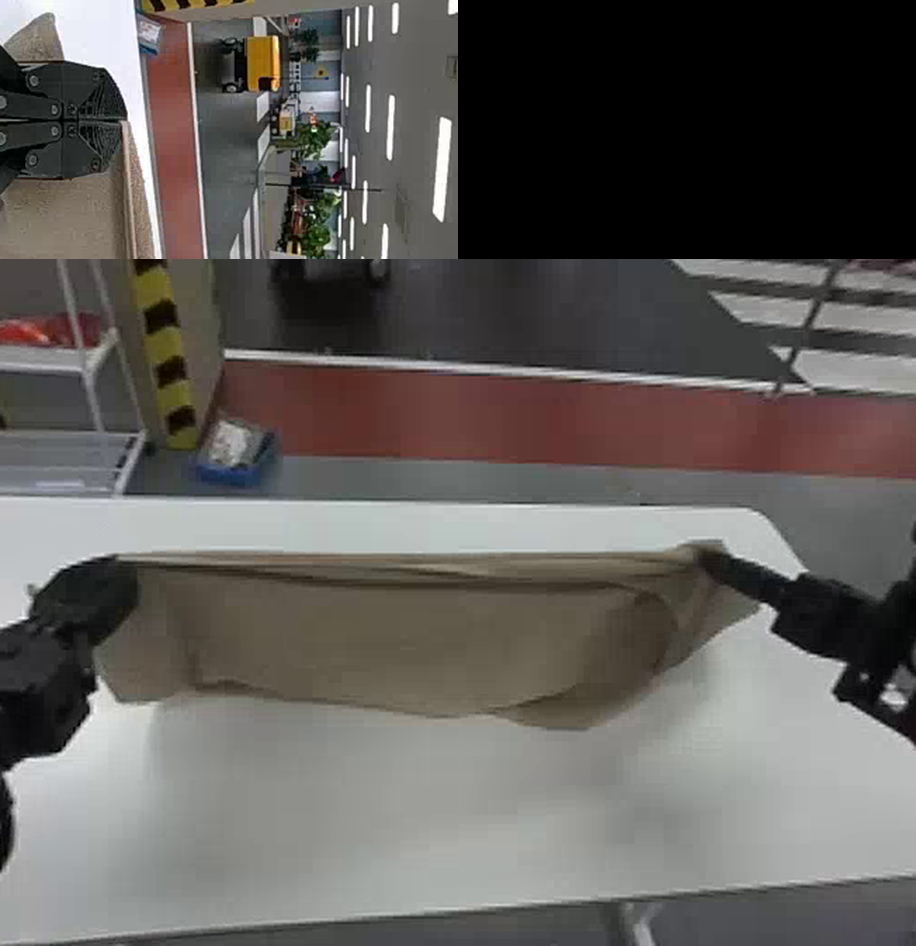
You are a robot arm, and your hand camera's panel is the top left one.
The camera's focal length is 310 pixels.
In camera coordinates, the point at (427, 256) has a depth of 4.10 m.
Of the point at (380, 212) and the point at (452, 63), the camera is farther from the point at (380, 212).
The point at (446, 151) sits 3.52 m from the camera.
